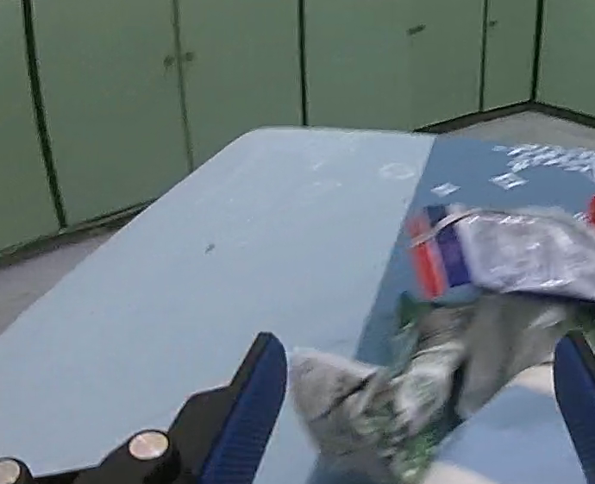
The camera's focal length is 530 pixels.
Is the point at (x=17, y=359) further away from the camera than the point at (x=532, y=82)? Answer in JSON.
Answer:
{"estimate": false}
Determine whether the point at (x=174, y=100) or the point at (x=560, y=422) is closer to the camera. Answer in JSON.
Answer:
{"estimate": "point at (x=560, y=422)"}
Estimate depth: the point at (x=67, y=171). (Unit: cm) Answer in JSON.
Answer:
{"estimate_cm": 144.8}
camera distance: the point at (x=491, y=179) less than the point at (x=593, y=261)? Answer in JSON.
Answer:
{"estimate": false}
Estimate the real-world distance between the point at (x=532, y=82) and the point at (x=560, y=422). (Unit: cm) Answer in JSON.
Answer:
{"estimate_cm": 267.2}
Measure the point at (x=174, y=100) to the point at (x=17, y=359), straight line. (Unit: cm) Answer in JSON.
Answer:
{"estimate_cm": 136.2}
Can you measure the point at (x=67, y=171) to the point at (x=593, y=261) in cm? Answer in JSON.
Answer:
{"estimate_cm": 149.6}
